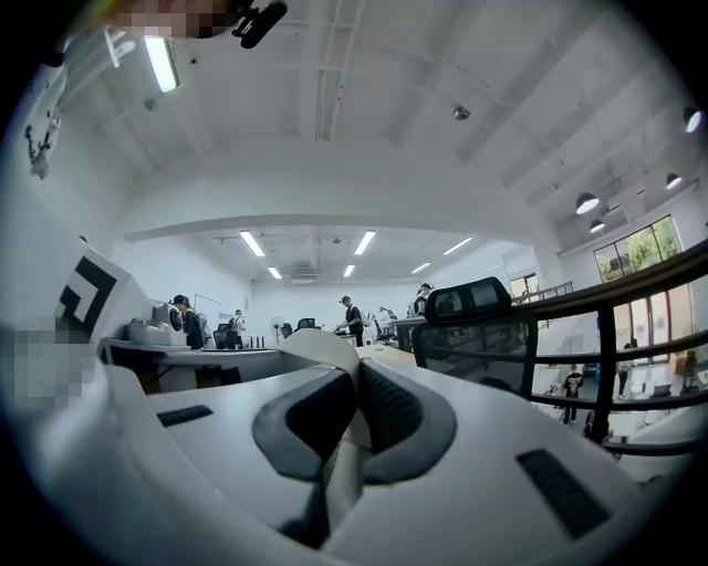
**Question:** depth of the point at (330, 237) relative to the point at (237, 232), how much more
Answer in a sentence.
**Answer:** It's 4.4 feet deeper.

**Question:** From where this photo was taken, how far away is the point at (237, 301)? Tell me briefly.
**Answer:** Roughly 16.1 feet from the viewpoint.

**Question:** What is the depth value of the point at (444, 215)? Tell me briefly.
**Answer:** Looks like 6.9 feet.

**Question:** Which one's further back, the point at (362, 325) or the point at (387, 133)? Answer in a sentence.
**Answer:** The point at (362, 325) is the more distant one.

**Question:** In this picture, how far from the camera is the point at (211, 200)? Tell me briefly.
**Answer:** Close to 4.8 feet.

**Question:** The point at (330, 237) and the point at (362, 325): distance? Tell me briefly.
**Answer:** Best guess: 8.6 feet.

